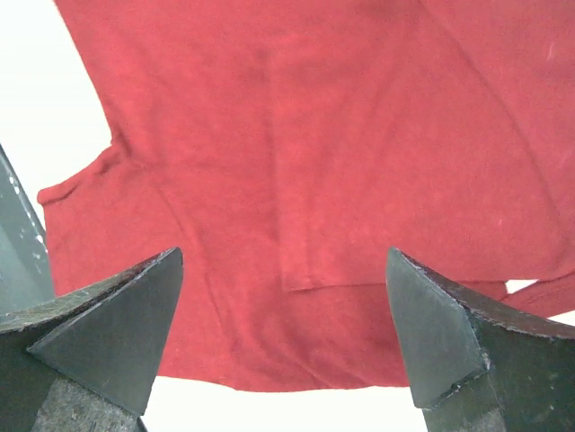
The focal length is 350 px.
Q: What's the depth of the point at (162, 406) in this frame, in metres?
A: Roughly 0.309 m
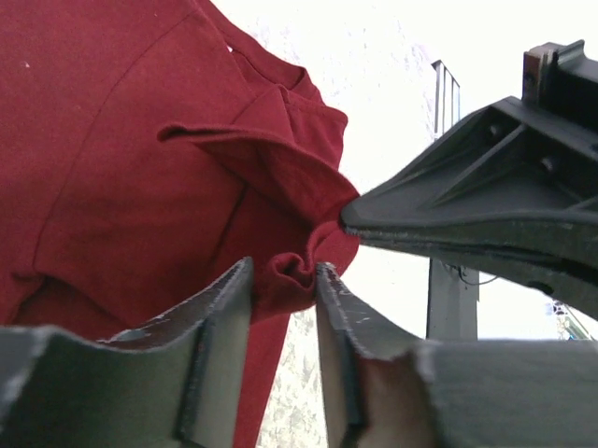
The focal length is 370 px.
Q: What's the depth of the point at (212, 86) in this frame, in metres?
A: Roughly 0.269 m
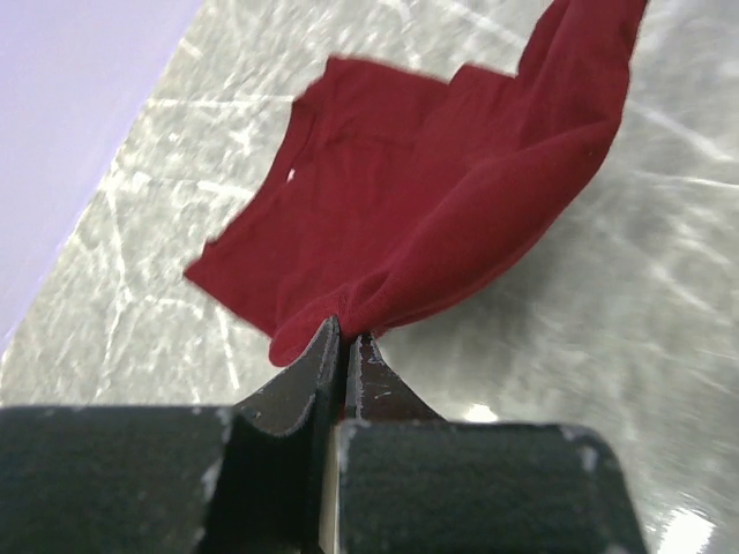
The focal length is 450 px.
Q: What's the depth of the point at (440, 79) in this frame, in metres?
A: Roughly 0.379 m
